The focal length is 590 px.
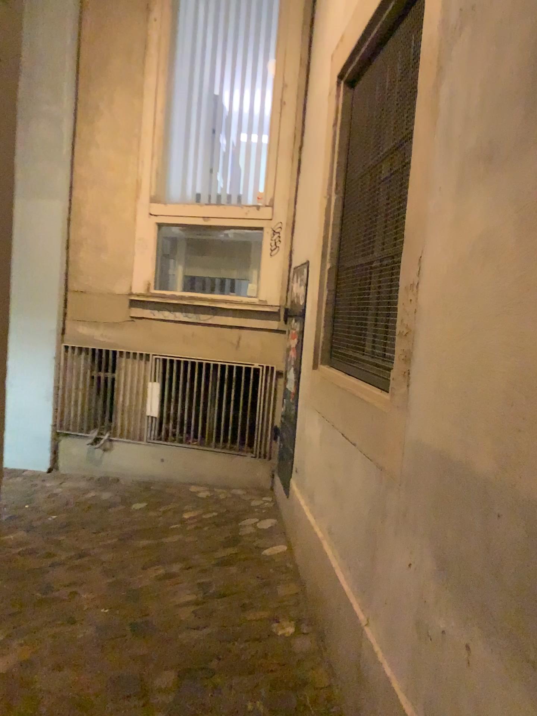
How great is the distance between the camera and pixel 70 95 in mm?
3957

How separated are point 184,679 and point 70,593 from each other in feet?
2.36

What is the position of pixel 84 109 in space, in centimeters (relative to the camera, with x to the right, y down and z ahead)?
(-124, -162, 396)

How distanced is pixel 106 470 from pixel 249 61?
298cm

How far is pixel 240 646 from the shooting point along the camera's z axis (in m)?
2.06

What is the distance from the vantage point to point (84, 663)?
1924mm

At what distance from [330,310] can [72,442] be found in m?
2.40

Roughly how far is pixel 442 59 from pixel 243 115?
3007 mm

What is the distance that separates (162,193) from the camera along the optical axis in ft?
13.1

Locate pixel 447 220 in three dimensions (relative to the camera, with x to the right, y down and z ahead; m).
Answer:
(0.38, -0.27, 1.24)

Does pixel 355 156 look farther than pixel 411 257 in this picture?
Yes

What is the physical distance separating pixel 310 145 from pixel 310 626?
2224mm

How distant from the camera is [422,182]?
137cm

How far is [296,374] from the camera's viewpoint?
10.3ft

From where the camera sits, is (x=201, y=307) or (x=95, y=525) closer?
(x=95, y=525)

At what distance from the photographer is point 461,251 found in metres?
1.16

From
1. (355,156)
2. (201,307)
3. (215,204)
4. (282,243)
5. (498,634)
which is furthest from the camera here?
(215,204)

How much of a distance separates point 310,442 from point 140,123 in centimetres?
250

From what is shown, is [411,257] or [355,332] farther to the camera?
[355,332]

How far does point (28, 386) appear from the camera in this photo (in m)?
4.20

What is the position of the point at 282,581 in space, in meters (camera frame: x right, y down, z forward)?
(0.06, 0.99, 2.51)

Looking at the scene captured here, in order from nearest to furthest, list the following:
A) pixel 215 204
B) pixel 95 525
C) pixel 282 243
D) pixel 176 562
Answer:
pixel 176 562
pixel 95 525
pixel 282 243
pixel 215 204

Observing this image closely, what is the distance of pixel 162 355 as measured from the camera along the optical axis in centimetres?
389
